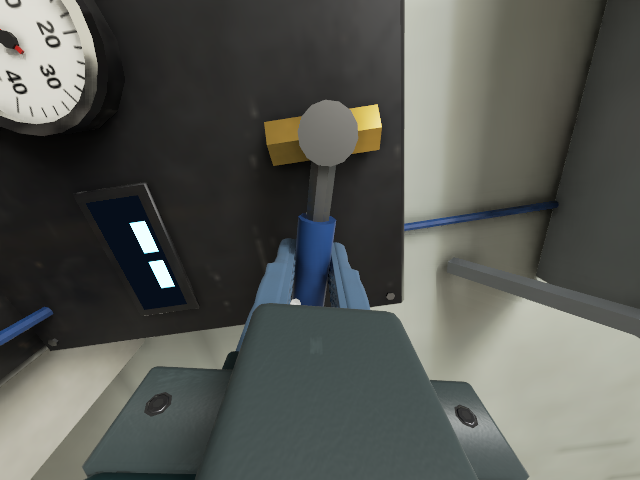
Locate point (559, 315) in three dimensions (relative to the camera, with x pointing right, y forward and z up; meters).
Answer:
(0.461, 0.451, -0.145)

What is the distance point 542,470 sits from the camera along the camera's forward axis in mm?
683

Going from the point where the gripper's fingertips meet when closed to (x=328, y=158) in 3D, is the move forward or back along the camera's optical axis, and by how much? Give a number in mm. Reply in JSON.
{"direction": "back", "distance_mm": 57}

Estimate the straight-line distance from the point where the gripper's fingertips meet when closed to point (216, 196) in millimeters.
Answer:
85

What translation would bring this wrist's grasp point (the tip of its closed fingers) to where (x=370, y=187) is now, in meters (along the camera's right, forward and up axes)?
(0.045, 0.013, 0.049)

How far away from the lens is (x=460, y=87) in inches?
11.64

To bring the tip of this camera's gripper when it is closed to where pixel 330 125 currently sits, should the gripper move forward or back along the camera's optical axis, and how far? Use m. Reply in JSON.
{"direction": "back", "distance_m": 0.063}

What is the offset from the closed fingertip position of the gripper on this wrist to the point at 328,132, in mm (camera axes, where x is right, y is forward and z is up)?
(10, -62, 57)

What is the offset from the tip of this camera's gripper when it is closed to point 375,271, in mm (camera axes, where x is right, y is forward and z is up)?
(56, 43, -20)

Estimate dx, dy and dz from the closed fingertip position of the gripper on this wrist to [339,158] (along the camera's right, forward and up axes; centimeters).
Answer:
(1.5, -5.7, 4.7)

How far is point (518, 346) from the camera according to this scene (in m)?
0.48

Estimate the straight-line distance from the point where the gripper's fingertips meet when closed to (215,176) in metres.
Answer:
0.09

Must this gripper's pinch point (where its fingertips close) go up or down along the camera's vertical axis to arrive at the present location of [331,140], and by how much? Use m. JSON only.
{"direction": "up", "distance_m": 0.054}

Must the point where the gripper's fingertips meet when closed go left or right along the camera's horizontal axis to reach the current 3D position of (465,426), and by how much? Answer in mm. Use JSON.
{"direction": "right", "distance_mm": 38}

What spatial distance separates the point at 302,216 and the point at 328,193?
0.070ft

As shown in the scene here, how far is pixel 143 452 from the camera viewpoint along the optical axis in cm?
4.1

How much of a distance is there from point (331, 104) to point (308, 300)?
0.349 feet

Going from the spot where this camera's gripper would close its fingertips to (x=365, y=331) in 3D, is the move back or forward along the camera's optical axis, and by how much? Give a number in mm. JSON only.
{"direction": "back", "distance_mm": 124}

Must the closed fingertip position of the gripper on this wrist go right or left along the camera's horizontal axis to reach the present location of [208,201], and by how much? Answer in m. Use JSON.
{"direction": "left", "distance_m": 0.081}
